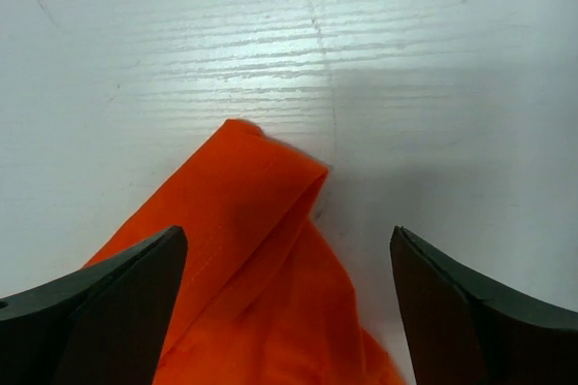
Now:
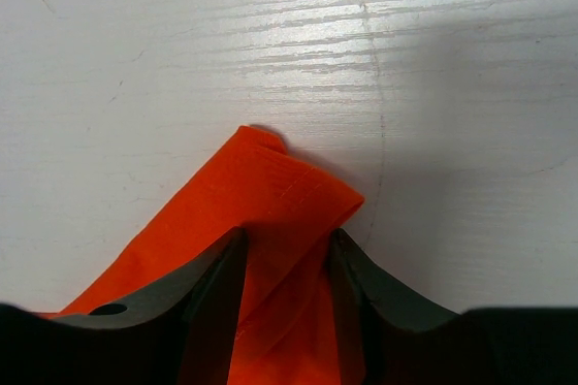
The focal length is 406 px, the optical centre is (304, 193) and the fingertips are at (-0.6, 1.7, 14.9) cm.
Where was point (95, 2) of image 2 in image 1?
[97, 20]
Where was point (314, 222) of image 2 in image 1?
[286, 191]
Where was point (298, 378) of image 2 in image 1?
[273, 329]
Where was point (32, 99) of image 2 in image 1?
[33, 101]
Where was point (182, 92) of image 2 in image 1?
[173, 93]
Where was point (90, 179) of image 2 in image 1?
[85, 170]
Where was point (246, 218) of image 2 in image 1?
[233, 192]
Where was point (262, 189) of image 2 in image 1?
[247, 168]
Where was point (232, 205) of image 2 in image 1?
[221, 183]
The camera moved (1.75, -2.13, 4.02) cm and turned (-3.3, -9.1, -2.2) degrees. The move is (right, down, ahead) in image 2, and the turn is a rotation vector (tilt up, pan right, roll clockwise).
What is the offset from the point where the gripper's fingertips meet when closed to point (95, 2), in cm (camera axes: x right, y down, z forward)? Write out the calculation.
In image 1: (97, 20)
Lens distortion: small
With the camera's turn undone = (97, 20) rotated by (3.3, 9.1, 2.2) degrees = (175, -3)
Parallax in x = 175 - 95 = 80 px
Pixels from centre = 175 - 304 = -129 px
Depth = (focal length * move right - pixels from centre * move ahead) / parallax = (406 * 1.75 - (-129) * 4.02) / 80 = (710.5 - (-518.58)) / 80 = 1229.08 / 80 = 15.4 cm
Right of the camera ≈ -8.1 cm
Down from the camera ≈ -7.3 cm
Offset = (right, down, depth) - fingertips = (-8.1, -7.3, 15.4) - (-0.6, 1.7, 14.9) = (-7.5, -9.0, 0.5) cm
Between the fingers? no
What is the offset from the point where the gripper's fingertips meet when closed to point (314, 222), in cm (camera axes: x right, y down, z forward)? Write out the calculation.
In image 1: (286, 191)
Lens distortion: small
With the camera's turn undone = (286, 191) rotated by (3.3, 9.1, 2.2) degrees = (351, 168)
Parallax in y = 168 - 222 = -54 px
Pixels from centre = 168 - 193 = -25 px
Depth = (focal length * move down - pixels from centre * move ahead) / parallax = (406 * (-2.13) - (-25) * 4.02) / (-54) = (-864.78 - (-100.5)) / (-54) = -764.28 / (-54) = 14.2 cm
Right of the camera = (x - centre x) * depth / focal length = (314 - 304) * 14.2 / 406 = 0.3 cm
Down from the camera = (y - centre y) * depth / focal length = (222 - 193) * 14.2 / 406 = 1.0 cm
Offset = (right, down, depth) - fingertips = (0.3, 1.0, 14.2) - (-0.6, 1.7, 14.9) = (0.9, -0.7, -0.7) cm
Between the fingers? yes
